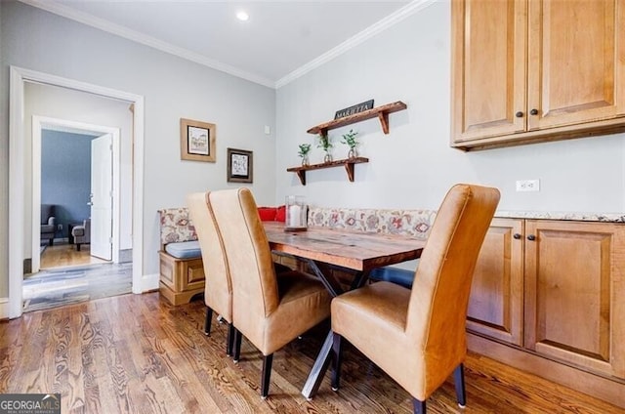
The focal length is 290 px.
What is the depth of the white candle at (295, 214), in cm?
208.8
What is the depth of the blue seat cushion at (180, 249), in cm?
270.2
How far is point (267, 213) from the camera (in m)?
3.62
